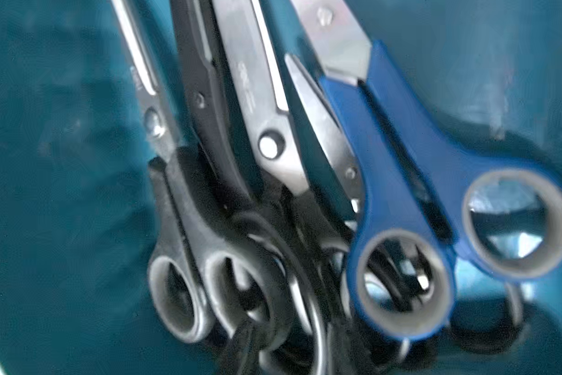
> By how much should the gripper move forward to bring its tips level with the scissors located at (x=273, y=145)? I need it in cm.
Looks like 2.9 centimeters.
> Aligning with the scissors located at (x=273, y=145). Lateral correction? Vertical correction? I need it in cm.
The move is 0.2 centimeters left and 4.8 centimeters up.
